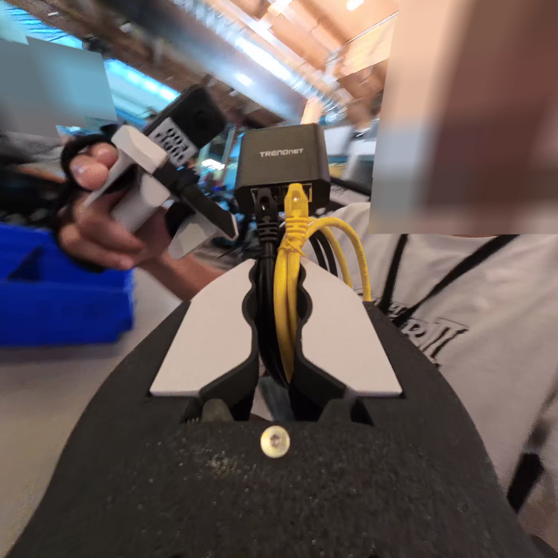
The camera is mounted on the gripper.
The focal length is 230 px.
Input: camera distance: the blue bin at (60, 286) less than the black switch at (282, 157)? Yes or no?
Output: no
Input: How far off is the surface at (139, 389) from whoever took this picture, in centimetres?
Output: 6.3 cm
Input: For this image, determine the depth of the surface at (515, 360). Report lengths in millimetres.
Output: 278 mm
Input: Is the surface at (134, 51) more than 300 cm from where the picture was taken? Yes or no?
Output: yes
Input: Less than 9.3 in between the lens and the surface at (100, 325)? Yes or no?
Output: no
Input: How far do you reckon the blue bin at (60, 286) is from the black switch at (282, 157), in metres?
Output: 0.336 m
